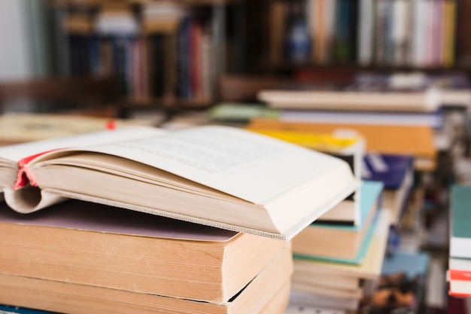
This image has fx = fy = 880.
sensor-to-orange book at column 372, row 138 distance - 854 millimeters
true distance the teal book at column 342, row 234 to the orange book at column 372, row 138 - 293 millimeters
